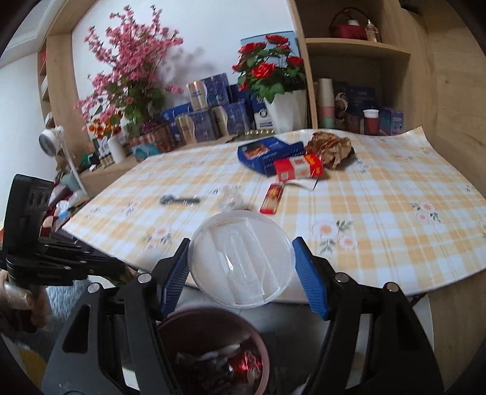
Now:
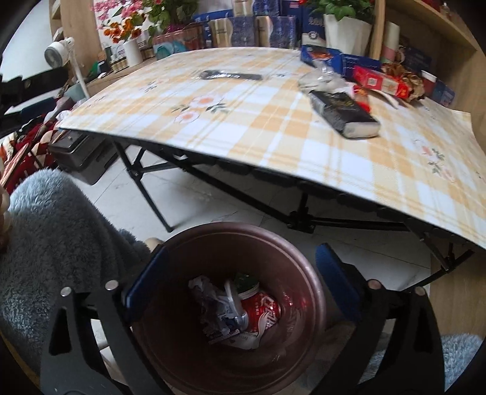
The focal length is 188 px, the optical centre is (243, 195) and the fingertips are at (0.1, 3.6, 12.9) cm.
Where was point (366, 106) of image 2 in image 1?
[269, 212]
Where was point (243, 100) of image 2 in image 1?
[181, 231]
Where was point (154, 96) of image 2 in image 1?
[132, 223]
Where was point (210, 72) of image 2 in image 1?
[166, 197]
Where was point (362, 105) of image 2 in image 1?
[265, 212]
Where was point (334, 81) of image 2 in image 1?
[238, 202]
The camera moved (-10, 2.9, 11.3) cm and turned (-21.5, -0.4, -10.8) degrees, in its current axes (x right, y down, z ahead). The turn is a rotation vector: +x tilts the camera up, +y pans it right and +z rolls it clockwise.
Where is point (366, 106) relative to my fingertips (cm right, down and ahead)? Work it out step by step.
In image 1: (269, 212)
Lens distortion: too large to triangulate
Estimated depth ≈ 17.0 cm
Right of the camera ≈ 14.7 cm
Down from the camera ≈ -10.5 cm
Offset = (right, down, depth) − fingertips = (14.7, -10.5, 17.0) − (0.1, 3.6, 12.9) = (14.6, -14.1, 4.1) cm
Would closing now pinch that exact spot? no
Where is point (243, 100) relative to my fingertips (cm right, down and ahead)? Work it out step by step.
In image 1: (181, 231)
Lens distortion: too large to triangulate
Estimated depth ≈ 18.6 cm
Right of the camera ≈ 0.0 cm
Down from the camera ≈ -10.3 cm
Offset = (right, down, depth) − fingertips = (0.0, -10.3, 18.6) − (0.1, 3.6, 12.9) = (-0.1, -13.9, 5.7) cm
Would closing now pinch that exact spot? no
